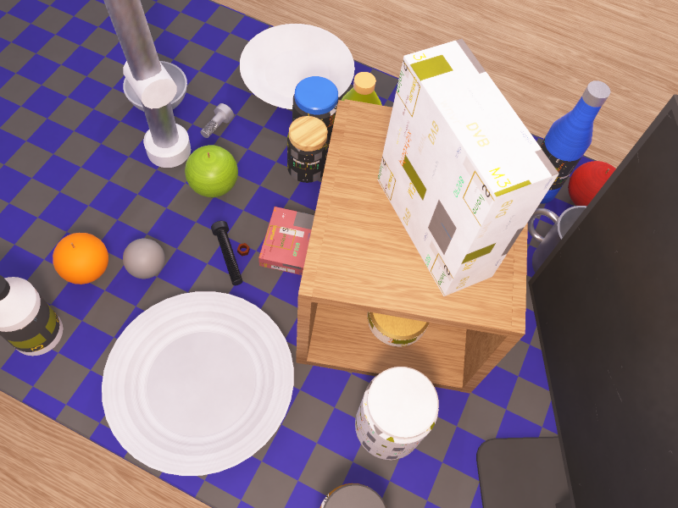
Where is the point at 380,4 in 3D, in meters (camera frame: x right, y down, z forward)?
(0.159, -0.944, 2.428)

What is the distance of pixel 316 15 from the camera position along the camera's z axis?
237.8cm

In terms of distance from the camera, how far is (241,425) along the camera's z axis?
82.3 cm

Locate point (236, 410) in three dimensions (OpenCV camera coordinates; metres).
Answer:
(-0.134, 0.203, 0.835)

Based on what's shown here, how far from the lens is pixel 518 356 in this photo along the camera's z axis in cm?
90.0

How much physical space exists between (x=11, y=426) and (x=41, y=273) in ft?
3.024

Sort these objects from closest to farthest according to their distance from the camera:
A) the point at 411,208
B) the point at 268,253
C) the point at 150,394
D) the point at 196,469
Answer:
the point at 411,208, the point at 196,469, the point at 150,394, the point at 268,253

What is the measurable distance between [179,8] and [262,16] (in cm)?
126.1

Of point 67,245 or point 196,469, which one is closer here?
point 196,469

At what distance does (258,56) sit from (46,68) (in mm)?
356

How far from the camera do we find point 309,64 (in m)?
1.121

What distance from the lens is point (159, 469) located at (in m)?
0.775

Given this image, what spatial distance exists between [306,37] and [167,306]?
1.813 ft

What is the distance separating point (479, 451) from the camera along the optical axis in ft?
2.711

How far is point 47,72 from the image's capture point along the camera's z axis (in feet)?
3.538

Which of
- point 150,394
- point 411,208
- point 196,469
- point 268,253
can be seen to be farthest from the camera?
point 268,253

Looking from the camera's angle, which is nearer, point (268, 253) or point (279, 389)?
point (279, 389)

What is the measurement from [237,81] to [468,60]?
609 millimetres

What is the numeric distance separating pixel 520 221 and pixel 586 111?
0.352 metres

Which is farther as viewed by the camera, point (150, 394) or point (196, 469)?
point (150, 394)

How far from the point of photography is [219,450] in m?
0.801

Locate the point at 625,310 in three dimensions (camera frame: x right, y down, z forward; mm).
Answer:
(274, 54, 615)

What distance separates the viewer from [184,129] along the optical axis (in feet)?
3.285
